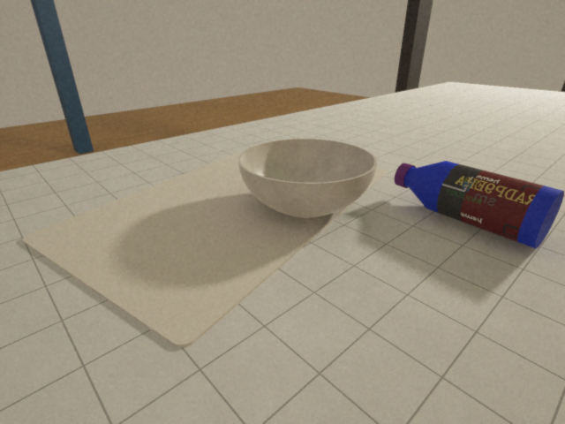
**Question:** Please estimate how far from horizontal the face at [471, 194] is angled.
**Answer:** 65 deg

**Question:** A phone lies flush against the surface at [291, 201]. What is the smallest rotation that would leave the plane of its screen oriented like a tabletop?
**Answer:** 65 deg

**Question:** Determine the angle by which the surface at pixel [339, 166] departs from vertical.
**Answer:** 32 deg

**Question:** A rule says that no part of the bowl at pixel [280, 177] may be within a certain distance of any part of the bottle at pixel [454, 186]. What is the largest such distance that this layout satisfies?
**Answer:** 4.1 cm

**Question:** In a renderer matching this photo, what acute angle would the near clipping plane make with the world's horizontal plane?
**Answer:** 62 deg

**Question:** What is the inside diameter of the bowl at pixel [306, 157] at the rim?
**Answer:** 15.4 cm

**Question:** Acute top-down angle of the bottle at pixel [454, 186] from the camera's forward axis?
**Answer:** 40 deg

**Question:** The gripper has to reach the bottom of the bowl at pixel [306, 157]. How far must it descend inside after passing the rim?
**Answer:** 5.9 cm

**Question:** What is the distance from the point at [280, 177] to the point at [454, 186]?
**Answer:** 21.0 cm

